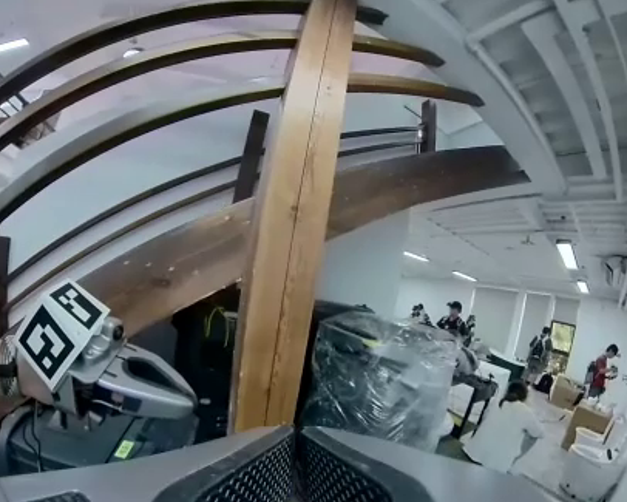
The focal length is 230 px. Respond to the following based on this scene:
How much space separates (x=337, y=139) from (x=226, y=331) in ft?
2.880

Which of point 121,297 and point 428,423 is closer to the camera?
point 121,297

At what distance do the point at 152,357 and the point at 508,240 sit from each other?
172.45 inches

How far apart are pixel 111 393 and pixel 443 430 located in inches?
73.25

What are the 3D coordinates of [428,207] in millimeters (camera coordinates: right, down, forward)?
(1441, -587, 2874)

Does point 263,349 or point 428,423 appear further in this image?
point 428,423

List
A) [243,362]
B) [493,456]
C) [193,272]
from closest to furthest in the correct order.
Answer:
1. [243,362]
2. [193,272]
3. [493,456]

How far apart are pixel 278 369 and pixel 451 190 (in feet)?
3.443

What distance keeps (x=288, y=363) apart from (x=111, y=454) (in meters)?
0.525

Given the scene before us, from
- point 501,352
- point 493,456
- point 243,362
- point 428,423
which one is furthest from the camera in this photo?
point 501,352

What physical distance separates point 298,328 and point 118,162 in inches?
77.41

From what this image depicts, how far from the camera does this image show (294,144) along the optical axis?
1.761ft

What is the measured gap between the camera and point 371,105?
253.6 cm

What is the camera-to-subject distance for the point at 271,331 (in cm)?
48.0

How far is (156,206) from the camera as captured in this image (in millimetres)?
1614

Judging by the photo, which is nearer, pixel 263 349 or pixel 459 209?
pixel 263 349

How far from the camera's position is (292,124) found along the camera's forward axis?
1.771ft

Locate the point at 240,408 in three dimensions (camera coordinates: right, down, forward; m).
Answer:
(-0.168, 0.352, 0.431)

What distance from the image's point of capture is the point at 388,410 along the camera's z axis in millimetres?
778

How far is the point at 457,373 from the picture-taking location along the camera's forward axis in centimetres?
202.7

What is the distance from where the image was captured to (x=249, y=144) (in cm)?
194.5

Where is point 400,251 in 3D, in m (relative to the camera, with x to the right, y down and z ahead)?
(1.016, -0.024, 2.686)

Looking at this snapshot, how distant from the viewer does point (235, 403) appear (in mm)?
448
